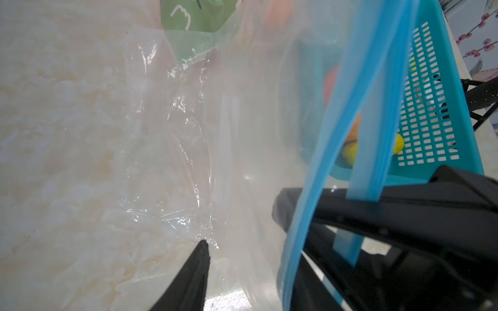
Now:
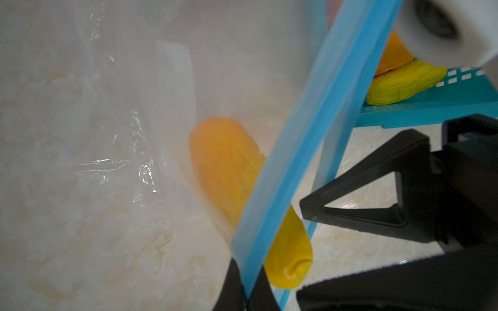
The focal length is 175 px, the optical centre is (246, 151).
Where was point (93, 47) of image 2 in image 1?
[115, 64]
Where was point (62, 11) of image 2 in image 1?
[98, 31]
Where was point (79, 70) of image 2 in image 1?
[94, 78]
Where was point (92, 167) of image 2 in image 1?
[68, 172]
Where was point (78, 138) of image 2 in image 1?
[65, 139]
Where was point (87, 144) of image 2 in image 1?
[73, 147]
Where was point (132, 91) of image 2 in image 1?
[140, 108]
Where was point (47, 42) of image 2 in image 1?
[72, 49]
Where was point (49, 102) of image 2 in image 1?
[49, 98]
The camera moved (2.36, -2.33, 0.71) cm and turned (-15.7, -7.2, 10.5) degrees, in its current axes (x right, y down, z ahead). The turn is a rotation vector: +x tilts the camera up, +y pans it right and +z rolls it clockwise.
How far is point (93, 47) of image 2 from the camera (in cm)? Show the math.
Match in image 1: (115, 64)
Lens distortion: small, but non-square pixels can throw off triangulation
Depth ≈ 25.5 cm
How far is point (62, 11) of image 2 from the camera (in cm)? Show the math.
Match in image 1: (98, 31)
Lens distortion: small, but non-square pixels can throw off triangulation
Depth ≈ 25.2 cm
